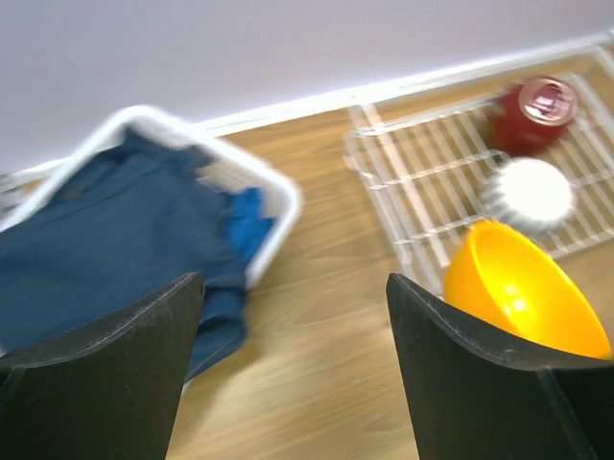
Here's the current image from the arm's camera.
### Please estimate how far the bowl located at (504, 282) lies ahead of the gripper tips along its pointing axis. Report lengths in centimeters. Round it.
6 cm.

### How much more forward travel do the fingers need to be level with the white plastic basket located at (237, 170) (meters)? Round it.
0.27 m.

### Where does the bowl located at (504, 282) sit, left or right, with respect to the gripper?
Right.

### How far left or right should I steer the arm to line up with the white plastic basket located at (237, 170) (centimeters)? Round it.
Left by 8 cm.

